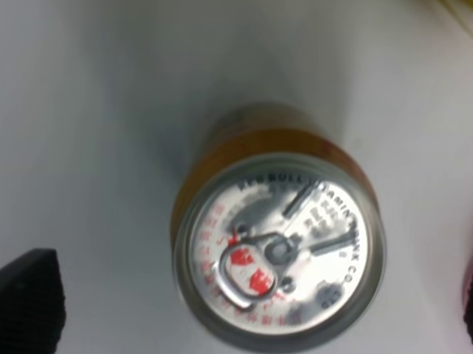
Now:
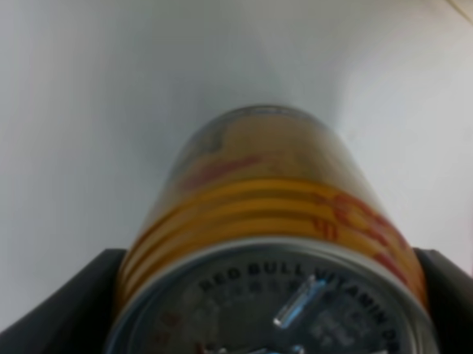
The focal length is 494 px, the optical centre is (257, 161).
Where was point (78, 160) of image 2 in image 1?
[94, 148]
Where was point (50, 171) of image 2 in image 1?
[66, 157]
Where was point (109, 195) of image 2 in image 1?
[121, 183]
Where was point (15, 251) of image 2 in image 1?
[24, 232]
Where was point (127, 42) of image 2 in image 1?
[151, 39]
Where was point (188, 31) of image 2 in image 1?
[210, 33]
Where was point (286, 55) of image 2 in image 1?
[300, 62]
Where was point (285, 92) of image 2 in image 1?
[296, 97]
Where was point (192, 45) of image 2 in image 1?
[212, 46]
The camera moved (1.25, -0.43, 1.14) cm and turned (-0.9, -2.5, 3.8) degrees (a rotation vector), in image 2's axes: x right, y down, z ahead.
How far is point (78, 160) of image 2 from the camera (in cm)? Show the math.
Same point in image 1: (94, 148)
Lens distortion: small
Without the rotation = (94, 148) rotated by (0.9, 2.5, -3.8) degrees = (117, 150)
Shift in x = 117 - 78 = 39 px
Pixels from centre = 117 - 257 = -140 px
Depth = (focal length · move right - pixels from centre · move ahead) / shift = (494 · 1.25 - (-140) · 1.14) / 39 = (617.5 - (-159.6)) / 39 = 777.1 / 39 = 19.9 cm
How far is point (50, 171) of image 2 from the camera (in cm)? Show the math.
Same point in image 1: (66, 157)
Lens distortion: small
Without the rotation = (66, 157) rotated by (0.9, 2.5, -3.8) degrees = (90, 161)
Shift in x = 90 - 50 = 40 px
Pixels from centre = 90 - 257 = -167 px
Depth = (focal length · move right - pixels from centre · move ahead) / shift = (494 · 1.25 - (-167) · 1.14) / 40 = (617.5 - (-190.38)) / 40 = 807.88 / 40 = 20.2 cm
